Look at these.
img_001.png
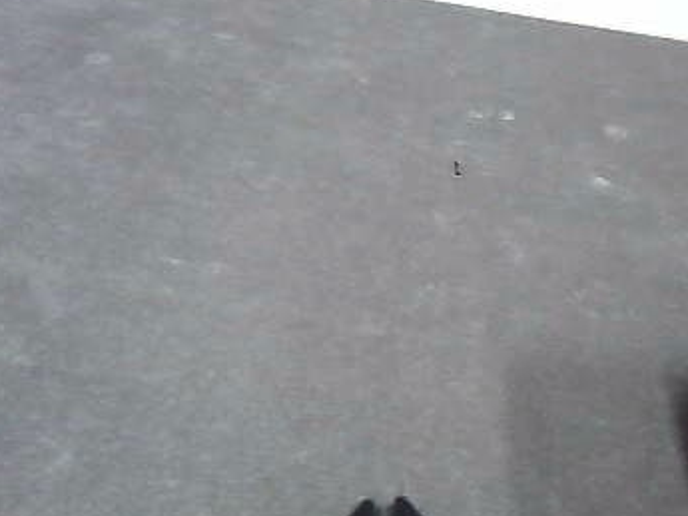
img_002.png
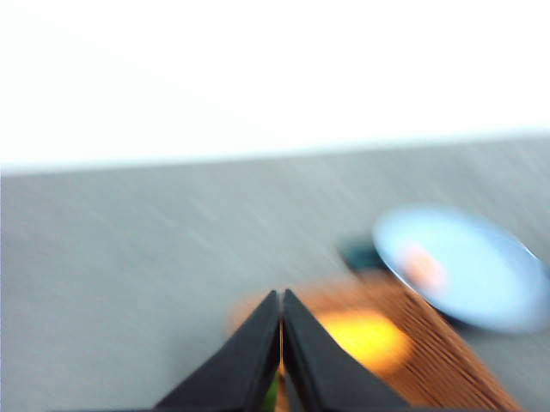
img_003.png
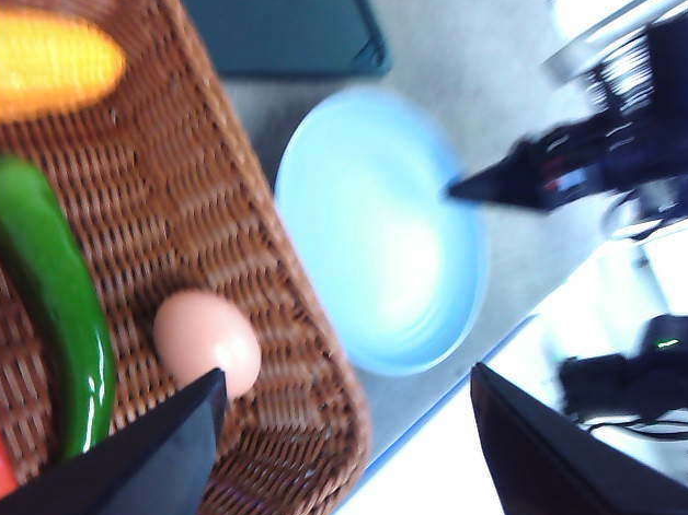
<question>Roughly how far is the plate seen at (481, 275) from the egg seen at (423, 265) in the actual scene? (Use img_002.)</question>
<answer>They're about 7.7 cm apart.</answer>
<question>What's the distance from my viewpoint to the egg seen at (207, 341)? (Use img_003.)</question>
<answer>It's 23.3 cm away.</answer>
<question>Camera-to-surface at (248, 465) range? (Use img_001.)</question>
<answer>The camera is 28.7 cm from the surface at (248, 465).</answer>
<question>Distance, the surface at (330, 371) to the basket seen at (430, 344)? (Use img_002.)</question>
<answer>~34.4 cm</answer>
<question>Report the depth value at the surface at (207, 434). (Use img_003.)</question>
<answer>The camera is 11.0 cm from the surface at (207, 434).</answer>
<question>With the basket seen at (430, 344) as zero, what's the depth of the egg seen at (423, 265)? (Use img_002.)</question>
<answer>The egg seen at (423, 265) is farther by 16.1 cm.</answer>
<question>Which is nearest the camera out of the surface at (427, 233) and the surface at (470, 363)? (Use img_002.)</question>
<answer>The surface at (470, 363), it seems.</answer>
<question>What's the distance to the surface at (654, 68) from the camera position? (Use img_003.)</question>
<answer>28.4 cm from the camera.</answer>
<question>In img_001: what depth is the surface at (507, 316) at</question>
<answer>The depth is 37.2 cm.</answer>
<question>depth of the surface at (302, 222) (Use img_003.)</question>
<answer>Roughly 35.4 cm.</answer>
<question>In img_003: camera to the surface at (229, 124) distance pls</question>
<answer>26.0 cm, roughly.</answer>
